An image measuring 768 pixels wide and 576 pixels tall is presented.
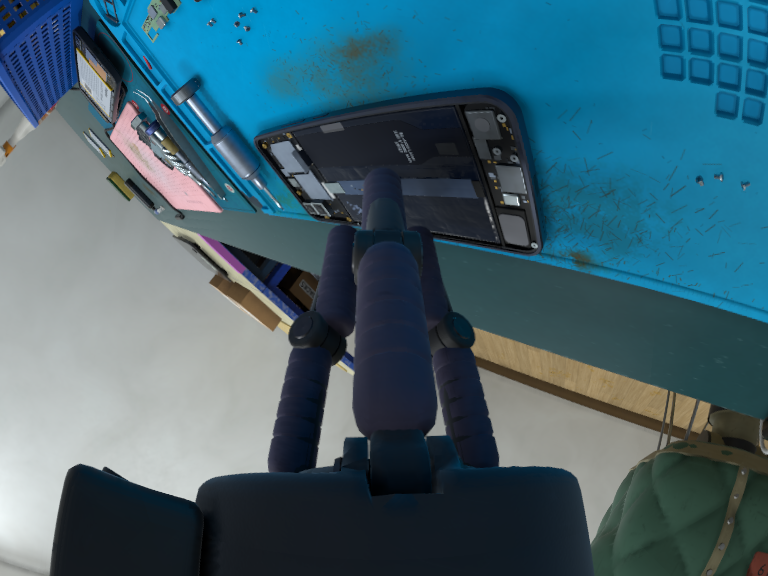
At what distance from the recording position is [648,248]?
0.10 m

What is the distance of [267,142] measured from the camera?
0.593ft

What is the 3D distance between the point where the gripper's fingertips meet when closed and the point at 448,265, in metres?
0.09

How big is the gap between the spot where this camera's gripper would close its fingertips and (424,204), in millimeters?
33

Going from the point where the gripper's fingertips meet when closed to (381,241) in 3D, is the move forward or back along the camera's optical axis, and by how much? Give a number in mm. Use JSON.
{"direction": "back", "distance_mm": 50}

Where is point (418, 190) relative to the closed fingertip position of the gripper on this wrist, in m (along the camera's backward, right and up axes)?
(-0.012, 0.015, 0.022)

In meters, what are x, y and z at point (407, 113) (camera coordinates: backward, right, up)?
(-0.109, 0.008, 0.060)

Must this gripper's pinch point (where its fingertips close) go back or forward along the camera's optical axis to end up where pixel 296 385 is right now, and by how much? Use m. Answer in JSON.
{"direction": "back", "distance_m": 0.034}

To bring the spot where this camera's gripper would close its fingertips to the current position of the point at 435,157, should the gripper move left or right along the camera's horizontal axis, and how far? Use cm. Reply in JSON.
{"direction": "right", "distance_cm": 2.0}

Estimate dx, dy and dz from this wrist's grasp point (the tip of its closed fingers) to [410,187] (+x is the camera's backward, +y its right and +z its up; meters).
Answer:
(-0.013, 0.012, 0.024)

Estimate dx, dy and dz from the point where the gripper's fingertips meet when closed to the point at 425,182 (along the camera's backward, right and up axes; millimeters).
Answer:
(-5, 18, 24)

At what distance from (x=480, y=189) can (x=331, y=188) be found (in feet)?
0.29

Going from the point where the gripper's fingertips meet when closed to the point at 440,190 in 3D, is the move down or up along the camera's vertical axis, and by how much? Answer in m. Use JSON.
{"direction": "up", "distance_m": 0.020}

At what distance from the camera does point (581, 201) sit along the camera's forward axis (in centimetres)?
10.4

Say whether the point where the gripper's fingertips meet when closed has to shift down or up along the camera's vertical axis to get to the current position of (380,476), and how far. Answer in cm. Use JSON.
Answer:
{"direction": "down", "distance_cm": 4.3}

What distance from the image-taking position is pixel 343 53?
0.345 feet

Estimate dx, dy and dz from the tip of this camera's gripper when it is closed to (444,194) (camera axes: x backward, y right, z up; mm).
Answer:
(-5, 25, 19)

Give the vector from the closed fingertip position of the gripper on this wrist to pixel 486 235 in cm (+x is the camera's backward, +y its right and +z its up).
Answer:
(-1.3, 4.5, 0.4)
